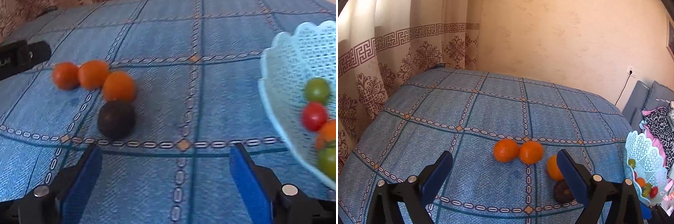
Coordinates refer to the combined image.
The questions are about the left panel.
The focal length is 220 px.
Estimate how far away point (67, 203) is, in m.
0.067
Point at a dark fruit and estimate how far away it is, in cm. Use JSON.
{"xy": [116, 119], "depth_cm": 19.9}
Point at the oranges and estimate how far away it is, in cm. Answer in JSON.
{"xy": [93, 73], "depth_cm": 25.8}
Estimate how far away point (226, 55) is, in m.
0.274
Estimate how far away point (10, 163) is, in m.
0.196
